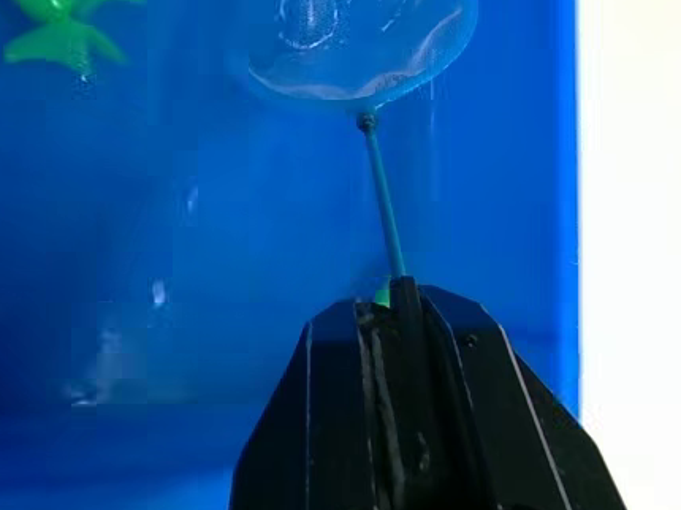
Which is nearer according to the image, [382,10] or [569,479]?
[569,479]

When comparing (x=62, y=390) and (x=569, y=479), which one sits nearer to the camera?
(x=569, y=479)

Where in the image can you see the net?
(353, 19)

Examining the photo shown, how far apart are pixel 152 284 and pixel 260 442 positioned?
0.408ft

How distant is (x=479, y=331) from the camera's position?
0.241ft

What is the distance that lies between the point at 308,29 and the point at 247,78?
0.02 meters

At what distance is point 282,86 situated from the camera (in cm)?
18.5

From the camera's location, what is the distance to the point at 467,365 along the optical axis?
0.07 meters

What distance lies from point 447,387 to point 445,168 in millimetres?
165

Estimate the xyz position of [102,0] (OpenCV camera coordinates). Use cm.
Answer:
(-6.8, -7.2, 17.8)

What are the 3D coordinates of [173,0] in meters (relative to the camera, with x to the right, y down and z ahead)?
(-0.051, -0.078, 0.192)

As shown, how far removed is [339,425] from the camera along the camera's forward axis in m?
0.06

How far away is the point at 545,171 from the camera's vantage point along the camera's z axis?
0.642 ft

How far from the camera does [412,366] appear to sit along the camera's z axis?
0.07m

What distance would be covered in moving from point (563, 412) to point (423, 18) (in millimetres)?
146

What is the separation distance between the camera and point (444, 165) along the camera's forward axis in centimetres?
22.6

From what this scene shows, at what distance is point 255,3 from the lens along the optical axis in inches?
7.50

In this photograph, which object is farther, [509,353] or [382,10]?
[382,10]
